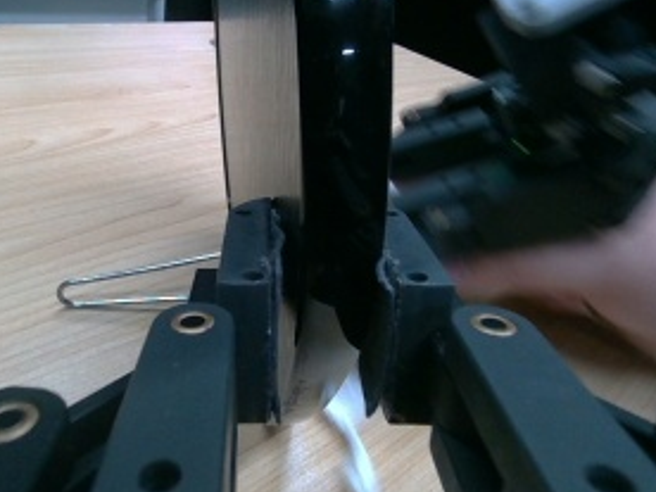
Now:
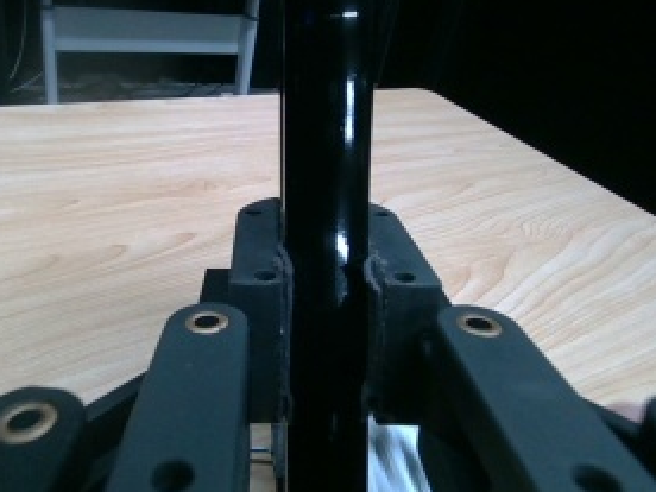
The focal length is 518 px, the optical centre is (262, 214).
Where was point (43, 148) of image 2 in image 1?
out of view
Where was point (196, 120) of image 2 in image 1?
[104, 41]
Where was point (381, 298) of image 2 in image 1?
on the gripper
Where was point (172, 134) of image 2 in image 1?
[78, 51]
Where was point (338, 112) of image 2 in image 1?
moved
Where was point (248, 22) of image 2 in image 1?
out of view
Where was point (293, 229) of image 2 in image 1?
on the gripper
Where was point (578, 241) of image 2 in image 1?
hidden
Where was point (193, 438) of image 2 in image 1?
on the gripper
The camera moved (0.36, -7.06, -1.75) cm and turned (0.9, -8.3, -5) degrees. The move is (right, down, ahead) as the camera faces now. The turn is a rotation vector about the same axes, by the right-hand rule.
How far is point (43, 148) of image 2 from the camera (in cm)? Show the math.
Same point in image 1: out of view, so can't triangulate
Depth by eye ≈ 43.0 cm
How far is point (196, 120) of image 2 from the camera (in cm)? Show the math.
Same point in image 1: (104, 41)
Lens distortion: small
Corrected for the turn = (104, 41) rotated by (-0.9, 8.3, 5) degrees = (198, 46)
Parallax in y = 46 − 120 = -74 px
Pixels from centre = 46 − 214 = -168 px
Depth = (focal length × move down − pixels from centre × move ahead) / parallax = (518 × (-7.06) − (-168) × (-1.75)) / (-74) = (-3657.08 − 294) / (-74) = -3951.08 / (-74) = 53.4 cm
